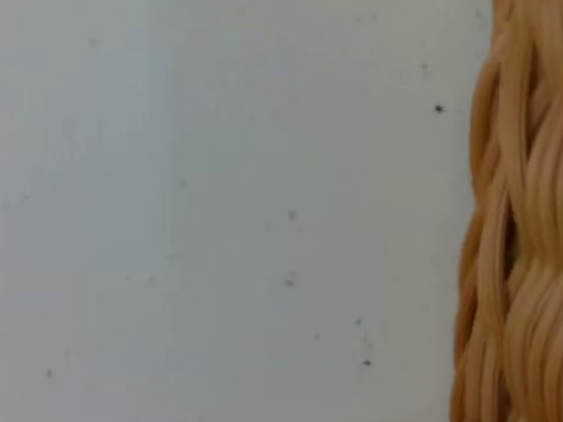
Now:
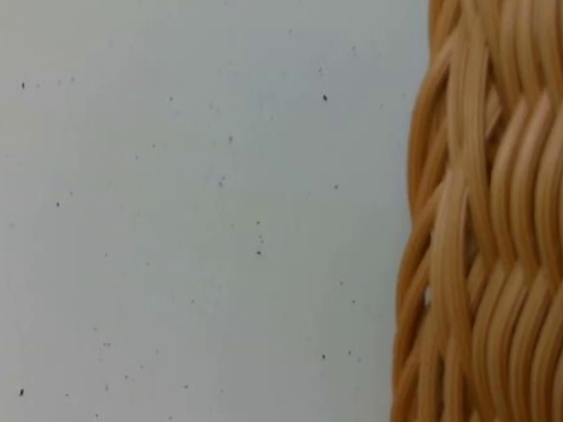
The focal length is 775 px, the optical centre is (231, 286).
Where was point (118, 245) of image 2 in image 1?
[156, 415]
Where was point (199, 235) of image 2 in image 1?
[276, 370]
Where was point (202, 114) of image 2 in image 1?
[248, 197]
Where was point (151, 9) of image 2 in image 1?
[134, 61]
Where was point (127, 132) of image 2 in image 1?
[136, 256]
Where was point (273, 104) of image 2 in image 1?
[363, 148]
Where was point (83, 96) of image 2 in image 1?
[56, 225]
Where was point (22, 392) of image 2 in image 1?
out of view
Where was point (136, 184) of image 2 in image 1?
[165, 325]
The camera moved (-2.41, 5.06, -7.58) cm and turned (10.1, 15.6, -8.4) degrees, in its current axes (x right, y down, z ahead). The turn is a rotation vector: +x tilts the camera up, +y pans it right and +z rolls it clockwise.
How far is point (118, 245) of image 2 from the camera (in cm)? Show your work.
Same point in image 1: (156, 415)
Lens distortion: small
Corrected for the turn = (156, 415) rotated by (-10.1, -15.6, 8.4) degrees = (-109, 546)
Parallax in y = 546 - 245 = 301 px
Pixels from centre = 546 - 286 = 260 px
Depth = (focal length · move down - pixels from centre · move ahead) / parallax = (775 · 5.06 - 260 · (-7.58)) / 301 = (3921.5 - (-1970.8)) / 301 = 5892.3 / 301 = 19.6 cm
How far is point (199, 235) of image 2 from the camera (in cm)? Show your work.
Same point in image 1: (276, 370)
Lens distortion: small
Corrected for the turn = (276, 370) rotated by (-10.1, -15.6, 8.4) degrees = (36, 507)
Parallax in y = 507 - 235 = 272 px
Pixels from centre = 507 - 286 = 221 px
Depth = (focal length · move down - pixels from centre · move ahead) / parallax = (775 · 5.06 - 221 · (-7.58)) / 272 = (3921.5 - (-1675.18)) / 272 = 5596.68 / 272 = 20.6 cm
